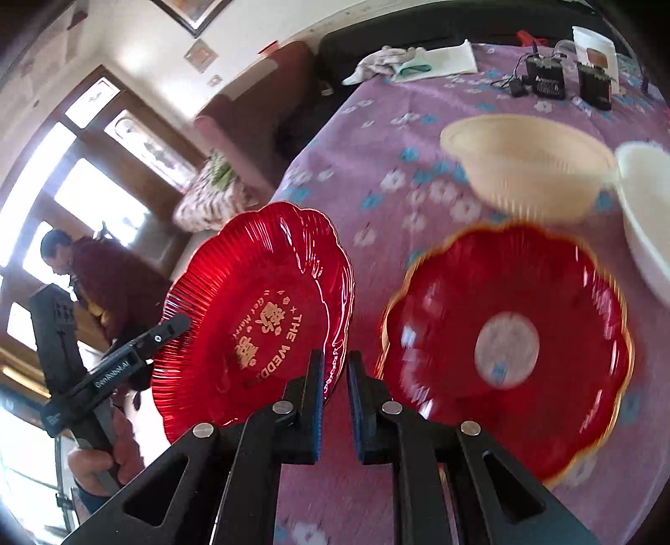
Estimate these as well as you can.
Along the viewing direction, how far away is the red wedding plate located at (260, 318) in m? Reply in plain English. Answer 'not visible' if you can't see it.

From the viewpoint of this photo, the red wedding plate located at (260, 318) is 0.21 m away.

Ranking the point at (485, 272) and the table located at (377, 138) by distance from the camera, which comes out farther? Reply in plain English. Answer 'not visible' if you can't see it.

In this photo, of the point at (485, 272) and the table located at (377, 138), the more distant one is the table located at (377, 138).

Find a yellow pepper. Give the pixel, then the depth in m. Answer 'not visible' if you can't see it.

not visible

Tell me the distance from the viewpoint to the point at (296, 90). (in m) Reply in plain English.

The depth of the point at (296, 90) is 1.17 m.

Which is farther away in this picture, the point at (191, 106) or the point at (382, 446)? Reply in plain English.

Comparing the point at (191, 106) with the point at (382, 446), the object at greater depth is the point at (191, 106).

